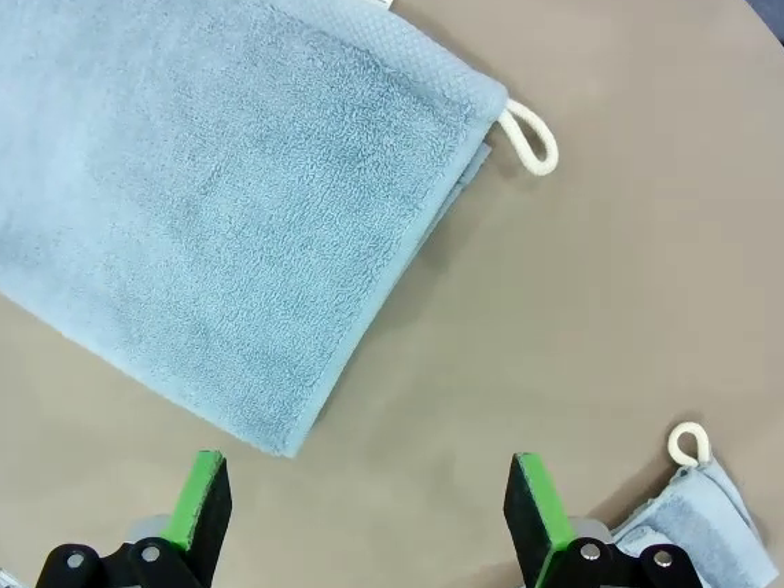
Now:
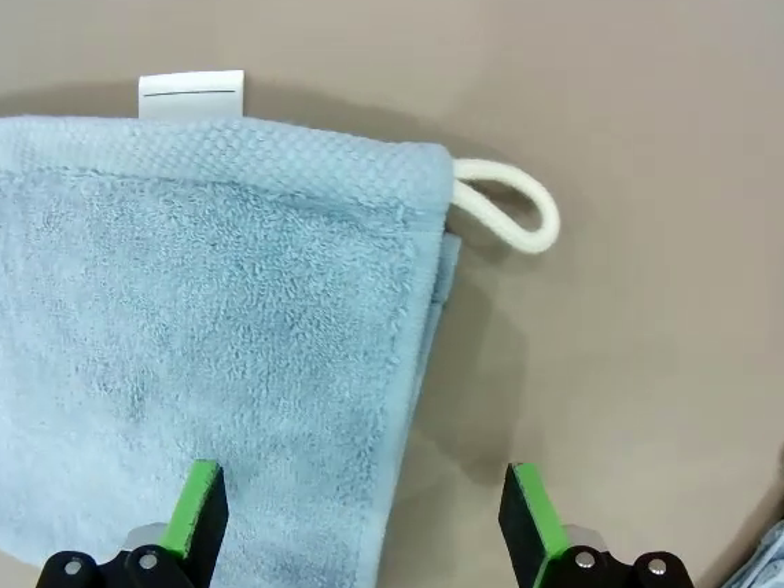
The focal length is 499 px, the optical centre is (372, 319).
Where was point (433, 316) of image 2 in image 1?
[454, 192]
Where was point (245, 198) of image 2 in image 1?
[369, 65]
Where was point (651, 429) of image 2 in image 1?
[573, 350]
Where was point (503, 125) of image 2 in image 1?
[542, 93]
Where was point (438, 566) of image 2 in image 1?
[376, 411]
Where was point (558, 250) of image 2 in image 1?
[549, 185]
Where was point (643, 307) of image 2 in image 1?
[593, 249]
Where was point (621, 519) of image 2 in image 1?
[529, 425]
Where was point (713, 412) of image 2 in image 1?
[622, 360]
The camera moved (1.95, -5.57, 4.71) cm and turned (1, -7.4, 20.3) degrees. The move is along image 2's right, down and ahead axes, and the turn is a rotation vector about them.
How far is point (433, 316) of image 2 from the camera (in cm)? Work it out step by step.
In image 1: (454, 192)
Lens distortion: small
With the camera's turn undone = (454, 192) rotated by (-1, 7.4, -20.3) degrees = (471, 166)
Disparity in y = 166 - 316 = -150 px
Pixels from centre = 166 - 319 = -153 px
Depth = (focal length * move down - pixels from centre * move ahead) / disparity = (499 * (-5.57) - (-153) * 4.71) / (-150) = (-2779.43 - (-720.63)) / (-150) = -2058.8 / (-150) = 13.7 cm
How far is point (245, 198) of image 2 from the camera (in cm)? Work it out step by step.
In image 1: (369, 65)
Lens distortion: too large to triangulate
Estimated depth: about 11.9 cm
